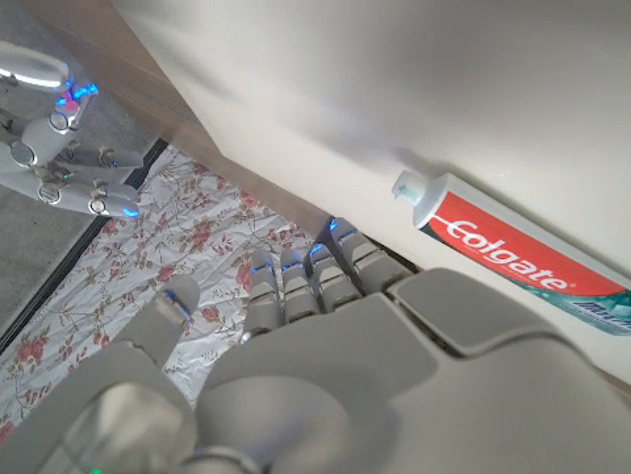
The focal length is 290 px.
<question>Could you work out the distance between the toothpaste seen at (537,269) and pixel (54,79)? Roughly is fine.</question>
<answer>~0.29 metres.</answer>
<question>Depth of the toothpaste seen at (537,269) from the viewer? Roughly is fine.</question>
<answer>~0.18 metres.</answer>
<question>How far into the scene is pixel (118,119), counting from the camera? Roughly is fine.</question>
<answer>~0.81 metres.</answer>
<question>What's the camera's distance to pixel (209,153)? Roughly is fine.</question>
<answer>~0.65 metres.</answer>
<question>Measure how far pixel (65,105) and pixel (118,119) are from each other. Roughly is fine.</question>
<answer>~0.80 metres.</answer>
<question>How far back from the lens is pixel (442,45)? Roughly is fine.</question>
<answer>~0.14 metres.</answer>
<question>what depth is pixel (416,75) at
Roughly is fine.</question>
<answer>~0.16 metres.</answer>
<question>How far does pixel (65,105) lie from the point of view of this shot? Roughly is fine.</question>
<answer>~0.16 metres.</answer>
